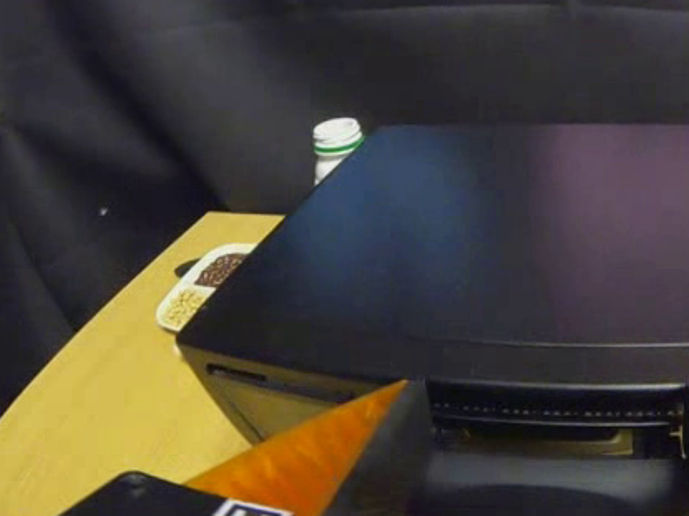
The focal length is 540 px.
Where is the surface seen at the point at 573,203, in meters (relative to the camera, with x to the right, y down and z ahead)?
(0.103, -0.028, 0.229)

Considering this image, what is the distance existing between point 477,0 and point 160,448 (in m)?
0.621

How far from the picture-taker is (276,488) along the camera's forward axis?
0.108m

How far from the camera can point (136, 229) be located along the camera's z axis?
2.648ft

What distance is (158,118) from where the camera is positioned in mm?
726

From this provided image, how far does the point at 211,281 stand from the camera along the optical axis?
544mm

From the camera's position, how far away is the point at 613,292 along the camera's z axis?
0.173 m

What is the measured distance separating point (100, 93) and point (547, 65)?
62.9 cm

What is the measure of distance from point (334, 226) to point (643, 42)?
0.519 metres

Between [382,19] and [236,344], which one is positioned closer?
[236,344]

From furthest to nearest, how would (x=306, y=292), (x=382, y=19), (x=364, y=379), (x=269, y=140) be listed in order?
(x=269, y=140) > (x=382, y=19) > (x=306, y=292) > (x=364, y=379)

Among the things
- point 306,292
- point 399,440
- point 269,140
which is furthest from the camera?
point 269,140

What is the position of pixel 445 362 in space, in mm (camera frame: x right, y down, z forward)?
(30, 38, 167)

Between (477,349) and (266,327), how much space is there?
7.9 cm

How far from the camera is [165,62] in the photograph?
2.236 feet

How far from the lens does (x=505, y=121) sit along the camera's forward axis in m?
0.641

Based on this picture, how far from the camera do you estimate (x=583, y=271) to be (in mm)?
187

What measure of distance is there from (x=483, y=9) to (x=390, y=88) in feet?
0.539

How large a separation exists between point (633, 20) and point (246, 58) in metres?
0.503

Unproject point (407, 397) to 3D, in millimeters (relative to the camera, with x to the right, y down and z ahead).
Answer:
(15, 45, 151)

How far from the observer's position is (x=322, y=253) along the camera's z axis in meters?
0.239

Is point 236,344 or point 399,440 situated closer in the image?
point 399,440

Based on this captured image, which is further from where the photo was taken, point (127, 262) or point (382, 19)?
point (127, 262)
